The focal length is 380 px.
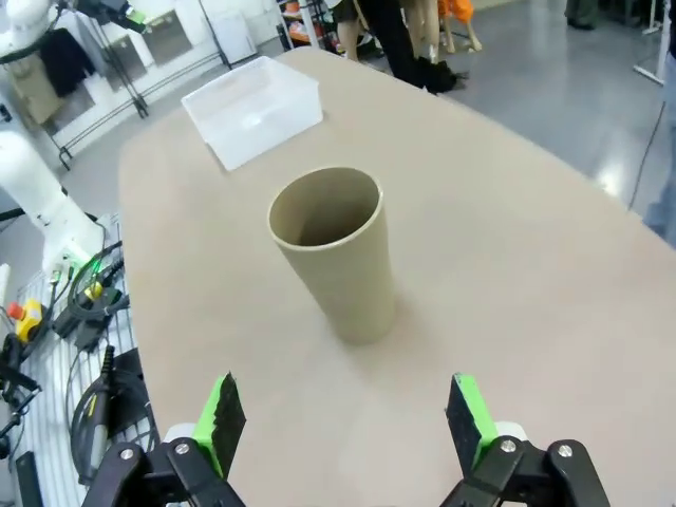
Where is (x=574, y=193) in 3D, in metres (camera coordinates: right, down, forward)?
(0.294, -0.093, 0.413)

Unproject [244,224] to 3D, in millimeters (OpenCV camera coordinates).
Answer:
(-131, -60, 522)

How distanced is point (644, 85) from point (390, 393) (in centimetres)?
296.7

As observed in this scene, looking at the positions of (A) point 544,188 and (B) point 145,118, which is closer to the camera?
(A) point 544,188

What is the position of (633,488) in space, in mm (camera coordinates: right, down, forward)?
(248, 186, 214)

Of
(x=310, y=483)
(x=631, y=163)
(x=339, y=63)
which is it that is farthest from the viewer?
(x=631, y=163)

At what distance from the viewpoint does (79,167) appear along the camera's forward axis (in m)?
3.022

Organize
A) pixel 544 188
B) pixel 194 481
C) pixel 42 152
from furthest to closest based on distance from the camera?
1. pixel 42 152
2. pixel 544 188
3. pixel 194 481

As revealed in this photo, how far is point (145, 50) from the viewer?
3.027m

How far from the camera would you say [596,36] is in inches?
94.89

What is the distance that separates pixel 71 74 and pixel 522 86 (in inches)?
148.82

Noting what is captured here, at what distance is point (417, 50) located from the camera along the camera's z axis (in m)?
2.178

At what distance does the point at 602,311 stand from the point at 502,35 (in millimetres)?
3257

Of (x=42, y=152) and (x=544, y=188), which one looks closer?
(x=544, y=188)

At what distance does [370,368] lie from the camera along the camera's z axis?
1.157 ft

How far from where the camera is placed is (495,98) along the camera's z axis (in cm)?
204.8

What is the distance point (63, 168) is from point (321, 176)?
409.7cm

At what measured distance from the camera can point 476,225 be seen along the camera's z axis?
42.2 cm

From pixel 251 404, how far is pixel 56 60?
12.666 feet

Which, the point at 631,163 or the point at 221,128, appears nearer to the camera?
the point at 221,128

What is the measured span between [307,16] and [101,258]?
101.82 inches

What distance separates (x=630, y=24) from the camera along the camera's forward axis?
7.897 feet

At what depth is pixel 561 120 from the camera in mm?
1801
